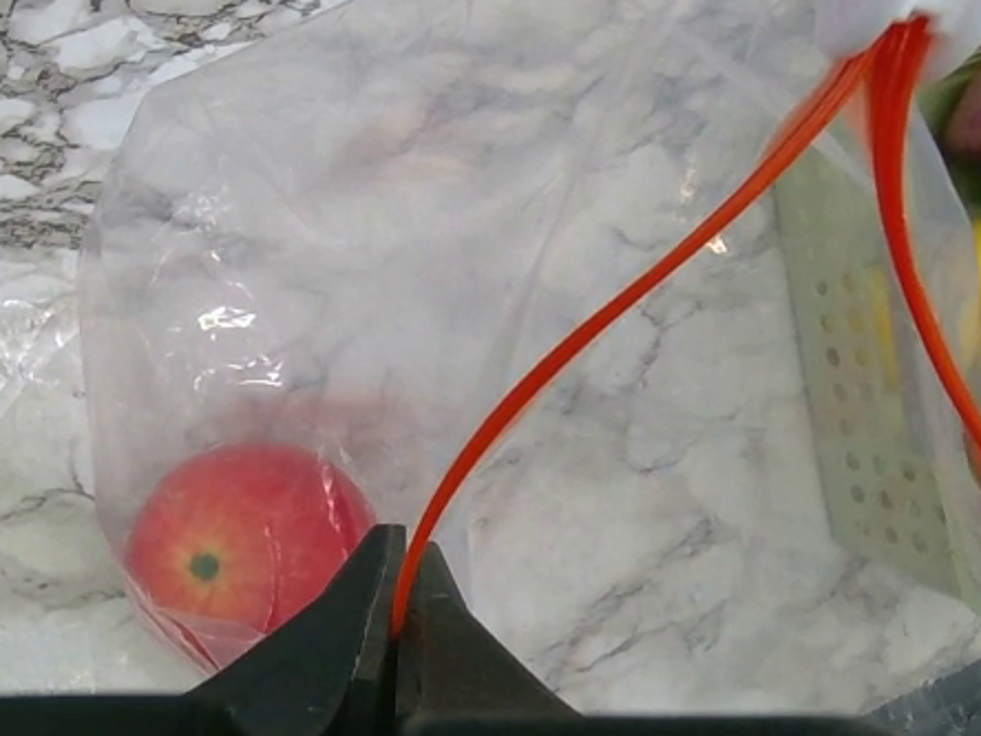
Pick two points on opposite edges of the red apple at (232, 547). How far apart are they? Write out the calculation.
Physical size: about 6.2 cm
Opposite edges: (183, 613), (305, 451)
Size in the image = sqrt((305 - 183)^2 + (613 - 451)^2) = 203 px
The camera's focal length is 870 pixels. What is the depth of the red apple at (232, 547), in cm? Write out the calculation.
Depth = focal length * physical size / size in the image = 870 * 6.2 / 203 = 26.6 cm
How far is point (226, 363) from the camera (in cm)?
31.0
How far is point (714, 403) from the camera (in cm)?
36.5
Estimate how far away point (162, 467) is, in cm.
30.7
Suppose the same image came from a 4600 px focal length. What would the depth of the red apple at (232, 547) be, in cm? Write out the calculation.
Depth = focal length * physical size / size in the image = 4600 * 6.2 / 203 = 140.5 cm
